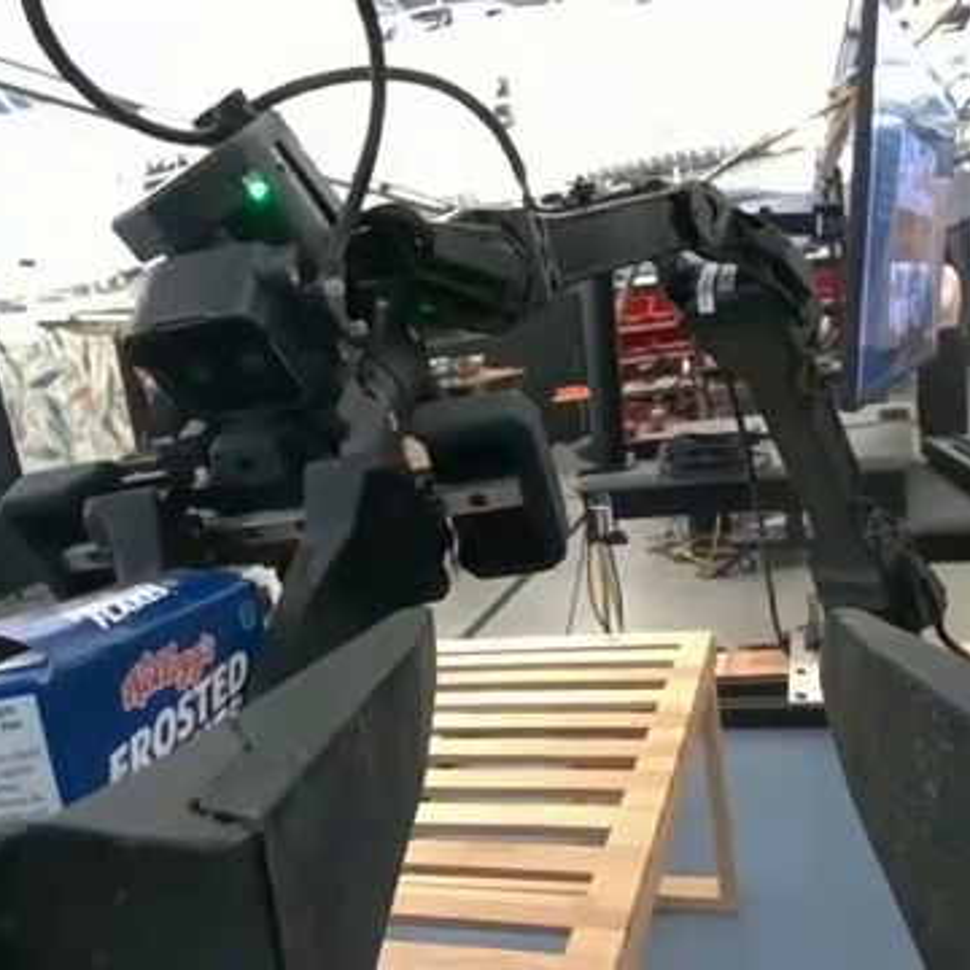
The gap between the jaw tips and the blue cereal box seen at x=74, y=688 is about 5.2 inches.
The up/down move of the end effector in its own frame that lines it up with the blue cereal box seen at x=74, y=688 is 1.8 inches down.
